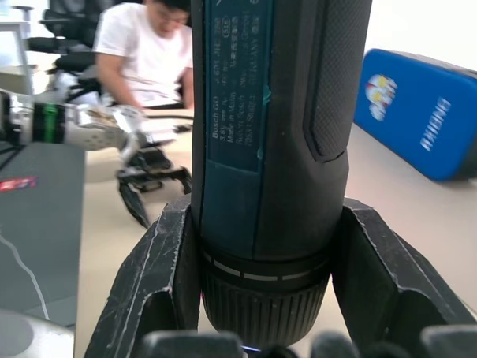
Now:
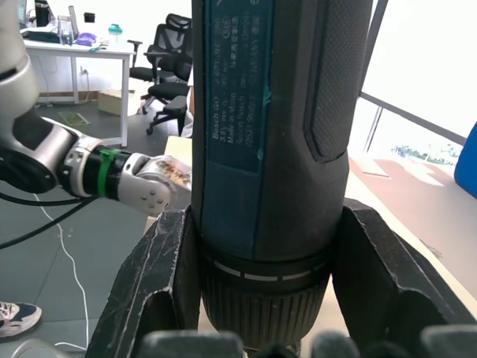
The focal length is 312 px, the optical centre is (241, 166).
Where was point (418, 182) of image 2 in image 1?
hidden
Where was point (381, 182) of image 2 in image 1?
hidden
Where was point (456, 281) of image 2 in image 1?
hidden
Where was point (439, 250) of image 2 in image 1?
hidden
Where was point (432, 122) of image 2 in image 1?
hidden
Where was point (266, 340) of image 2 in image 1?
on the gripper
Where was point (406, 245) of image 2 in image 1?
on the gripper
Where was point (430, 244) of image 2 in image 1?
hidden
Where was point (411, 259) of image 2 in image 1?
on the gripper
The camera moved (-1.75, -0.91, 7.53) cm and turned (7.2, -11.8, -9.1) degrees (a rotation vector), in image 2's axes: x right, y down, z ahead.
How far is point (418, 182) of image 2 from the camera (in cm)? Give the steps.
Match in image 1: hidden, so can't triangulate
Estimated depth ≈ 66.7 cm
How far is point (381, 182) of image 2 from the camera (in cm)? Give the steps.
Match in image 1: hidden, so can't triangulate
Estimated depth ≈ 63.9 cm
